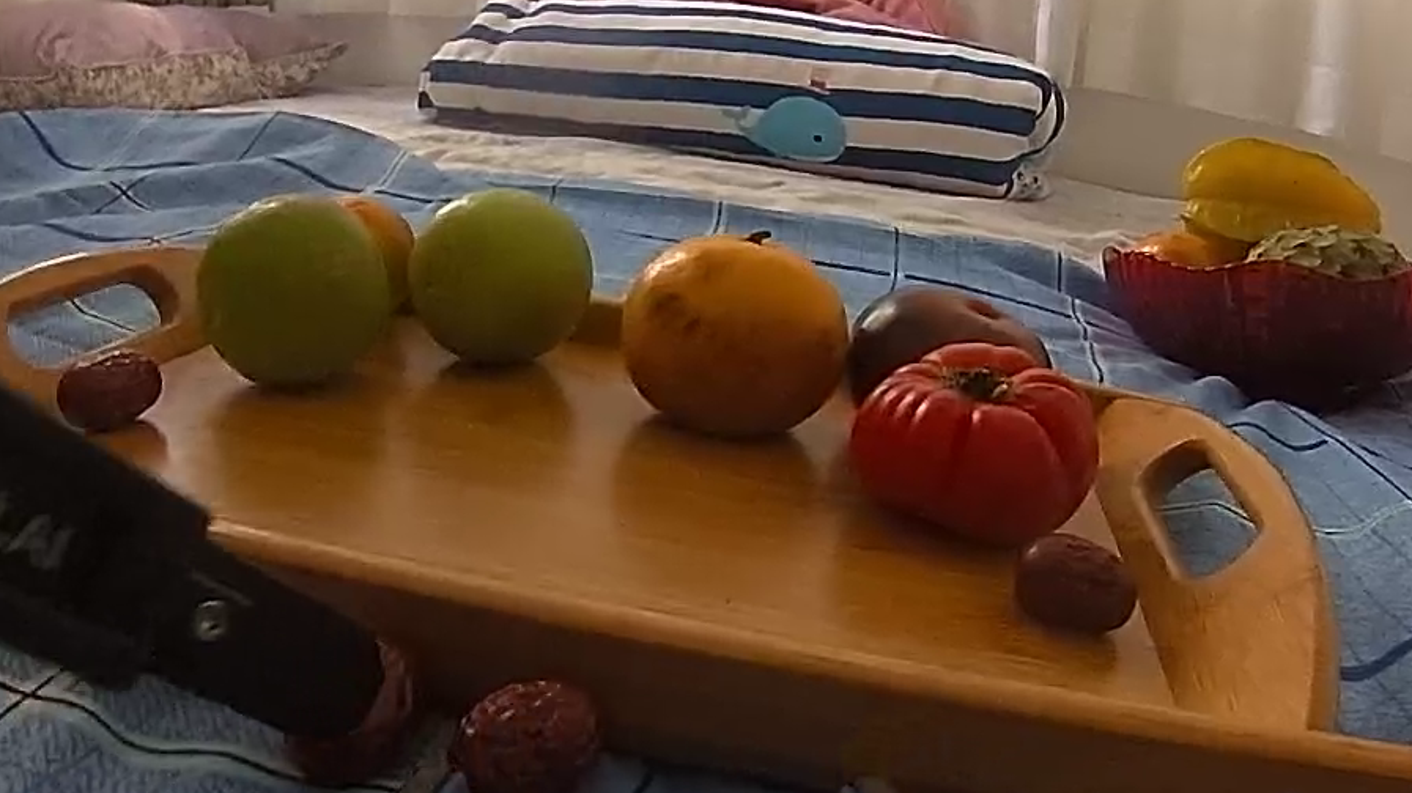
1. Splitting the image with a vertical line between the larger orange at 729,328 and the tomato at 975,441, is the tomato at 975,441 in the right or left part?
right
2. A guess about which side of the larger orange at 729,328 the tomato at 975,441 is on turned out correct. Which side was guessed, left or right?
right
